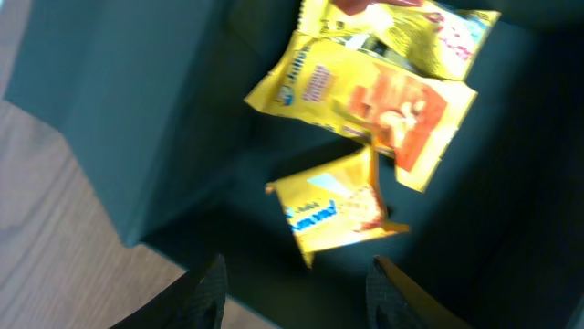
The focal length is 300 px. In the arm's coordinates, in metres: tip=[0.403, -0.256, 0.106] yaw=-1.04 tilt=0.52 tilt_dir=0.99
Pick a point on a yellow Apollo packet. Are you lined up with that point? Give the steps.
Yellow Apollo packet: pixel (329, 196)
Where the gripper would land: (327, 222)
Gap right in the image ≈ 0.001 m
Gap up in the image ≈ 0.016 m
Image right, in the arm's axes = (cos(yaw), sin(yaw)) = (cos(-1.04), sin(-1.04)) = (0.506, -0.862)
Image up, in the arm's axes = (-sin(yaw), cos(yaw)) = (0.862, 0.506)
Move = gap right * image right + gap up * image up = 0.001 * (0.506, -0.862) + 0.016 * (0.862, 0.506) = (0.014, 0.007) m
Target = tip + move = (0.403, -0.256) + (0.014, 0.007) = (0.417, -0.249) m
Length of the move = sqrt(0.014^2 + 0.007^2) = 0.016 m
Lined up (within 0.02 m)? 0.016 < 0.02, so yes
